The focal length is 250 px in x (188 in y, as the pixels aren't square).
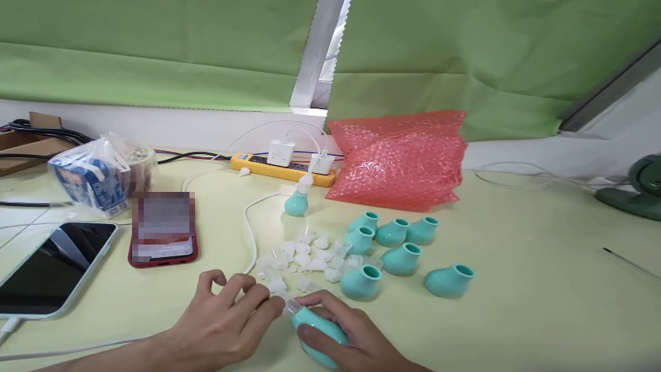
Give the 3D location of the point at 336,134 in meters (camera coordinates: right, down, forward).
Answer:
(0.009, -0.143, 0.566)

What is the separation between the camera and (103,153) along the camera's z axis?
24.5cm

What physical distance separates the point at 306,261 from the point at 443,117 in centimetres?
44.6

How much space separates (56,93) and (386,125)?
0.675 metres

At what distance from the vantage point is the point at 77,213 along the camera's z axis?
260 millimetres

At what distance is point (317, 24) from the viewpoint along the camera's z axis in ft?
1.687

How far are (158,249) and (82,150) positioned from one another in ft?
0.630

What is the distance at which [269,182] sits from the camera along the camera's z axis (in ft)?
1.609

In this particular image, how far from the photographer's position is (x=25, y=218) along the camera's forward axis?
9.18 inches

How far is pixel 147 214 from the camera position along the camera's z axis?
11.96 inches

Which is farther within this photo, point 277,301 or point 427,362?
point 427,362

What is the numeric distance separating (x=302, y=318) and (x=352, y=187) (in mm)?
313

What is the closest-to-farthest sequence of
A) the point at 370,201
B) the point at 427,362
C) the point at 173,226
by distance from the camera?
the point at 427,362, the point at 173,226, the point at 370,201

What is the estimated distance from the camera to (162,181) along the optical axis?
393mm

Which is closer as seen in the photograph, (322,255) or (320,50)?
(322,255)

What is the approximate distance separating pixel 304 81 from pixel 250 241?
0.481 metres

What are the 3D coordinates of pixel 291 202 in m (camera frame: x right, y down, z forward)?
(-0.060, 0.035, 0.397)

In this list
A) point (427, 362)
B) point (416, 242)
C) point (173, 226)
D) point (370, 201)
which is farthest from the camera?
point (370, 201)

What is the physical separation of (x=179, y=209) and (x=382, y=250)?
0.305 meters

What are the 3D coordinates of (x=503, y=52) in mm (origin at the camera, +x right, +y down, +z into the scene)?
(328, -354, 664)

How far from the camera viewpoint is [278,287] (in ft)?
0.860

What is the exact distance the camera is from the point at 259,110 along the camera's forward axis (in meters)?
0.533

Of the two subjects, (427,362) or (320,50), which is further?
(320,50)
